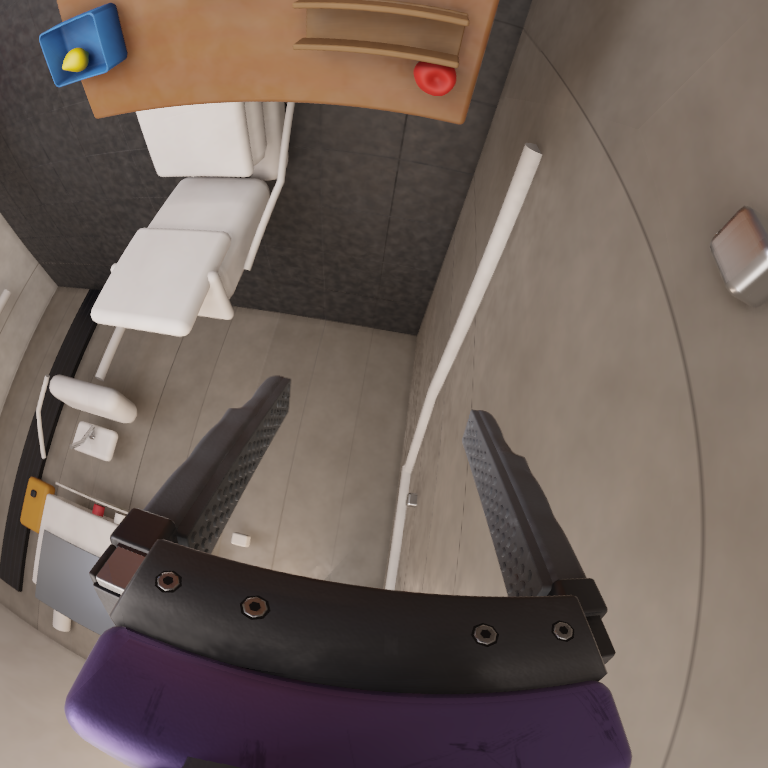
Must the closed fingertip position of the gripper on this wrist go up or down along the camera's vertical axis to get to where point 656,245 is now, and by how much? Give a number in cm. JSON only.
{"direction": "up", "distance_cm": 14.2}

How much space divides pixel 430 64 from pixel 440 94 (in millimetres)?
40

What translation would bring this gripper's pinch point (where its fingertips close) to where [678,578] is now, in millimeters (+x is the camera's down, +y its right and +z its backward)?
(129, 215, -20)

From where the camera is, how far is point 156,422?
193.8 centimetres

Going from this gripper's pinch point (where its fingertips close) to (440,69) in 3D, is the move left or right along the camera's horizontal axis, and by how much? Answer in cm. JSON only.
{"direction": "right", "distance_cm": 6.3}

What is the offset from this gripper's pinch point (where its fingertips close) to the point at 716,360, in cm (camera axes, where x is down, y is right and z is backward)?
(-2.9, 24.2, -2.9)

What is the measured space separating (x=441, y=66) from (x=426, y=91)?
0.04 metres

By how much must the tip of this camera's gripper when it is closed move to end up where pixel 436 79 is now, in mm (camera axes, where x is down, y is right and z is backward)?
(-352, 61, -154)

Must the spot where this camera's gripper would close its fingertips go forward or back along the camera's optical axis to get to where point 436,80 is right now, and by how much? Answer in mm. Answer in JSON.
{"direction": "forward", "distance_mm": 155}

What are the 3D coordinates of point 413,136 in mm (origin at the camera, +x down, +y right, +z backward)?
(-863, 103, -1115)

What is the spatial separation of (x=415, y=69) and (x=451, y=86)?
0.04 meters

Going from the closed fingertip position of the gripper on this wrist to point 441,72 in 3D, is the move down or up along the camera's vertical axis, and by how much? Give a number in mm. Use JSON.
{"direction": "up", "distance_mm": 350}

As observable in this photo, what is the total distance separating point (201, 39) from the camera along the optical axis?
0.971 ft

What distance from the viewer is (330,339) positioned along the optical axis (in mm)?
2267

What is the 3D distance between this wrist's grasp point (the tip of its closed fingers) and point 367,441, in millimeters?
1902

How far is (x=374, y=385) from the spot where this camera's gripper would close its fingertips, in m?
2.01

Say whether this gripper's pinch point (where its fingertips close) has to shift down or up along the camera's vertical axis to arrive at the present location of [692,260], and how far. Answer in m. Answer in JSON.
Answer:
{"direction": "up", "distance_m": 0.113}

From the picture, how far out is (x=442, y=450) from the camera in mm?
1072

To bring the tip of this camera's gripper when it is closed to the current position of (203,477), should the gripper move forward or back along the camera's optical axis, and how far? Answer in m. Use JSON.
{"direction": "back", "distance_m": 0.079}

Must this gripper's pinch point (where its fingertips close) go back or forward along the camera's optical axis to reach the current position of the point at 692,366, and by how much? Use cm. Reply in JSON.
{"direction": "forward", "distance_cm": 5.5}
